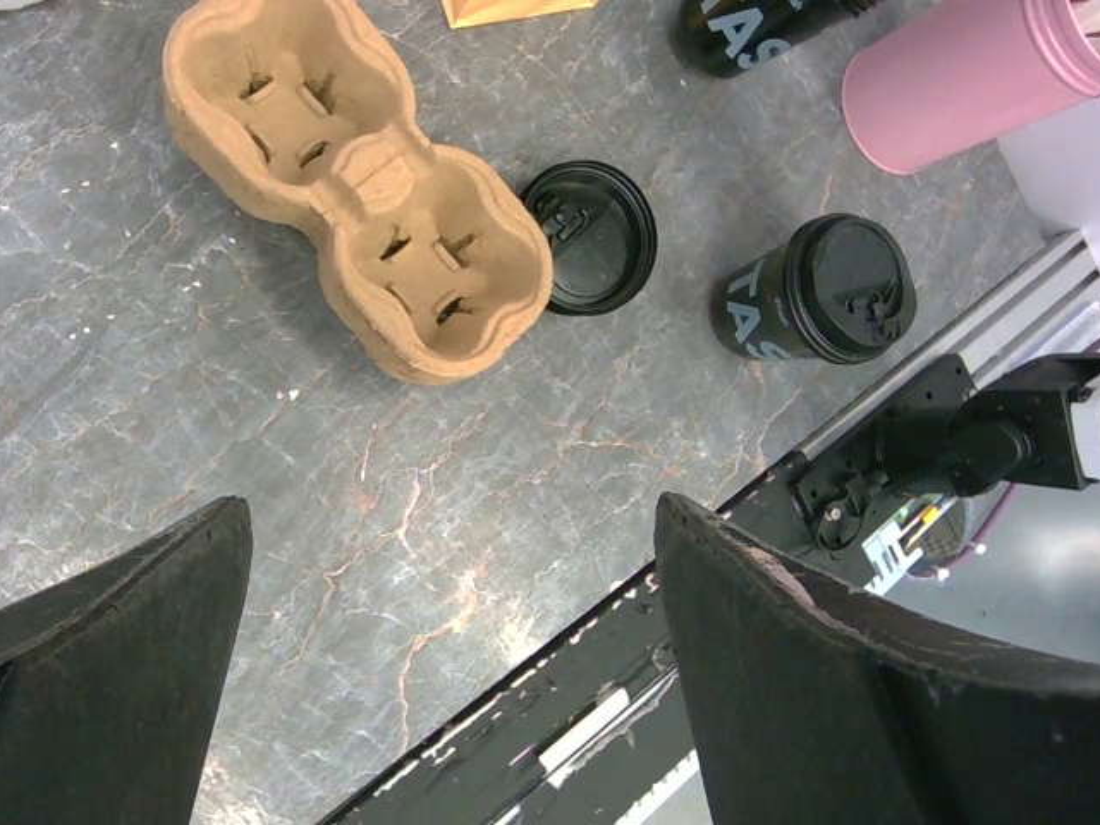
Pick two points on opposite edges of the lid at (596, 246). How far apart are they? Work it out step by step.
Actual span ≈ 9.2 cm
Edges: (577, 162), (612, 310)
Span in pixels = sqrt((612 - 577)^2 + (310 - 162)^2) = 152 px
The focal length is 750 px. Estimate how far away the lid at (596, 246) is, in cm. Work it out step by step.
Depth = focal length * actual span / span in pixels = 750 * 9.2 / 152 = 45.4 cm
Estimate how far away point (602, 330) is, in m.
0.487
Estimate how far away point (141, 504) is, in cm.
38.7
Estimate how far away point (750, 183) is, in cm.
53.8
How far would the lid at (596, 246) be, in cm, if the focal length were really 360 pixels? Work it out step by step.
Depth = focal length * actual span / span in pixels = 360 * 9.2 / 152 = 21.8 cm
